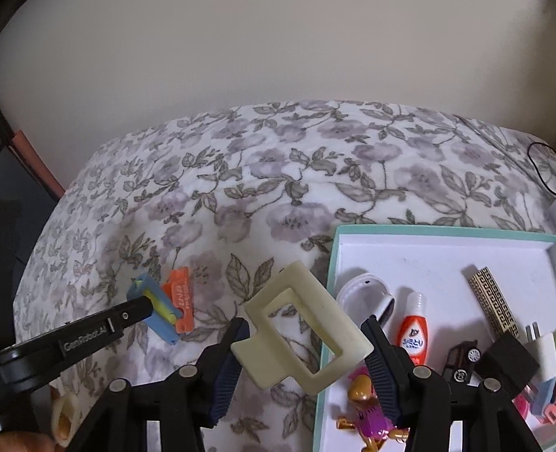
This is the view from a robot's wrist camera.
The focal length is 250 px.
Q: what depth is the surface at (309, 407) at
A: I'd say 17.1 centimeters.
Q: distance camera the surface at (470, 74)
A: Estimated at 30.8 centimeters.
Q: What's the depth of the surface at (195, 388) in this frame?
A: About 6.8 centimeters.
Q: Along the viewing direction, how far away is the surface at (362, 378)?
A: Somewhere near 14.5 centimeters.
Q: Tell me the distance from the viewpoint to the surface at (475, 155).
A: The camera is 28.8 centimeters from the surface at (475, 155).
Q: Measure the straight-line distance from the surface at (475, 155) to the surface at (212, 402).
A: The distance is about 42.7 centimeters.
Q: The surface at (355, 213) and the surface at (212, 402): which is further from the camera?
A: I'd go with the surface at (355, 213).
